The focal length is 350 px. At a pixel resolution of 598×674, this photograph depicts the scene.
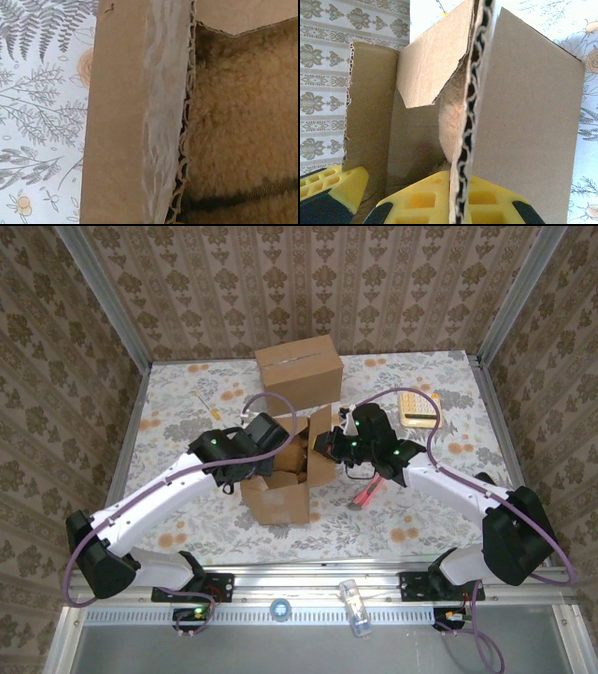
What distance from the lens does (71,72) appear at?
325 millimetres

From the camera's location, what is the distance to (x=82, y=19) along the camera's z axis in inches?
13.08

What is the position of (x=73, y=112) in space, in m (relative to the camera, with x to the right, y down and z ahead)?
(-0.069, 0.001, 0.319)

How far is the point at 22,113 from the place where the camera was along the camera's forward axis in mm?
325

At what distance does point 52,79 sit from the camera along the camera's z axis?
0.33 m

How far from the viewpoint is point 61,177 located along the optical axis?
31.0 centimetres

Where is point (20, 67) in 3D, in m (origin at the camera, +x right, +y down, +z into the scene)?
(-0.123, -0.043, 0.333)

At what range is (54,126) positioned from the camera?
31.9cm

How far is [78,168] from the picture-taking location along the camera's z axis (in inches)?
12.19

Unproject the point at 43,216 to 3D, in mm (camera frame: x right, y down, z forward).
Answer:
(-93, 93, 307)

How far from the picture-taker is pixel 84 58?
12.82 inches

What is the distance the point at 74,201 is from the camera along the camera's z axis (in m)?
0.31
